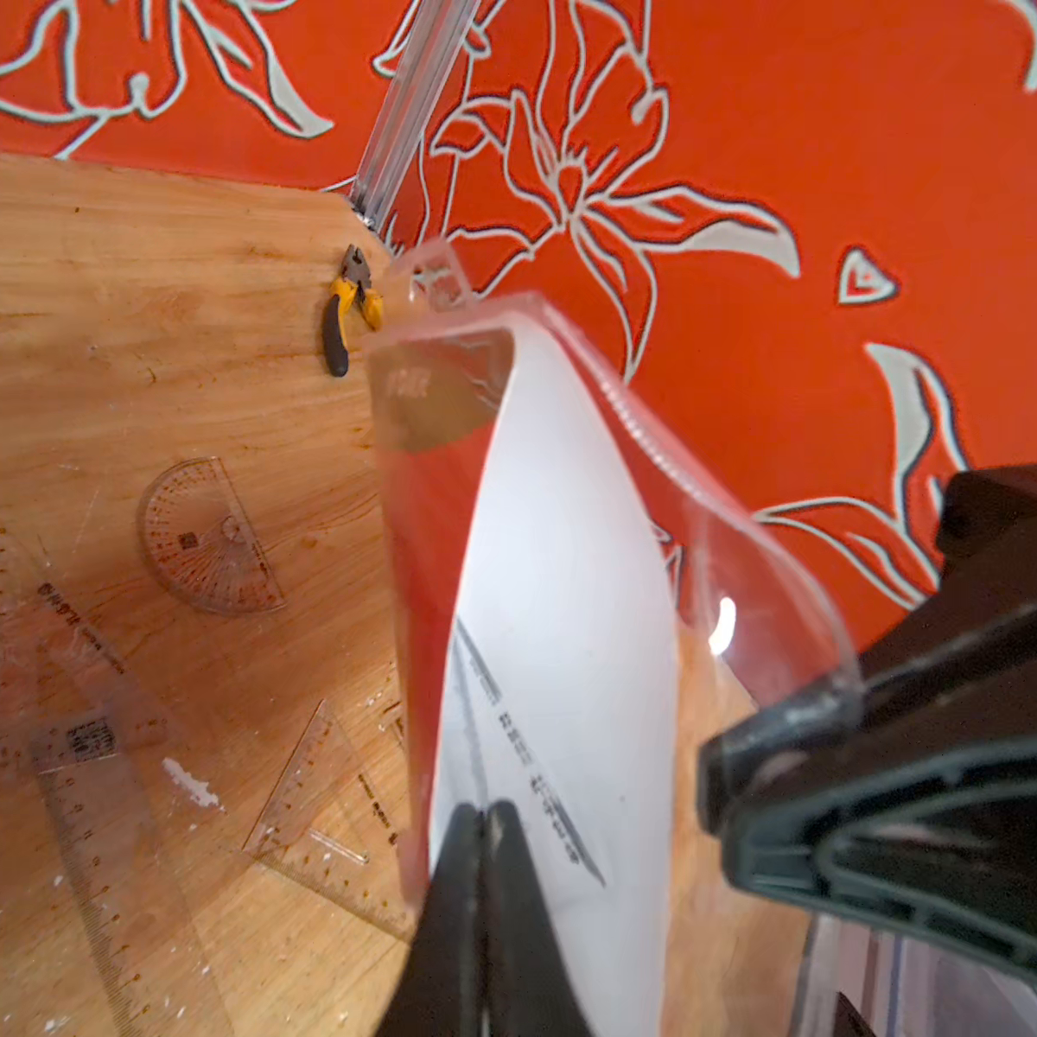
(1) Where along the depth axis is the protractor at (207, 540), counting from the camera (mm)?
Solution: 314 millimeters.
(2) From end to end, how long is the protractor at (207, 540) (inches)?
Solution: 3.5 inches.
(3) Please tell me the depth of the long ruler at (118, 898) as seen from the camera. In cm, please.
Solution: 21.4 centimeters.
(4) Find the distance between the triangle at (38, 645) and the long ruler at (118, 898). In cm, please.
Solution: 10.2 centimeters.
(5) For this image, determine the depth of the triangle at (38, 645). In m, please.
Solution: 0.246 meters.
